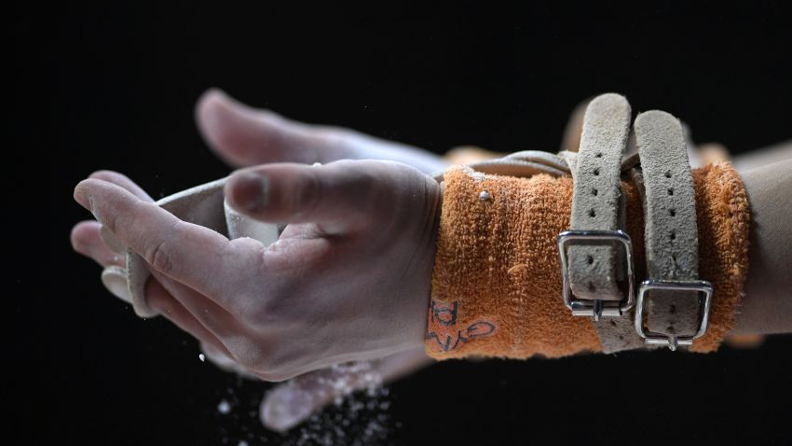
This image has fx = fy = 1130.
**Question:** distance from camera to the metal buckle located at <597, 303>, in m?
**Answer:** 0.371 metres

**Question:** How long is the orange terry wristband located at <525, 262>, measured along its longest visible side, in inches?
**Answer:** 4.2 inches

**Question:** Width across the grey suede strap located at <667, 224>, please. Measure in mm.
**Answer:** 17 millimetres

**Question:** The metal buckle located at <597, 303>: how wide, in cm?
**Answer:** 2.4 centimetres

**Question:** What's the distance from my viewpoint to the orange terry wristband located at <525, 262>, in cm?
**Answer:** 38.1 centimetres

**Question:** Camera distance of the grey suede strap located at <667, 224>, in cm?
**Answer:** 37.0 centimetres

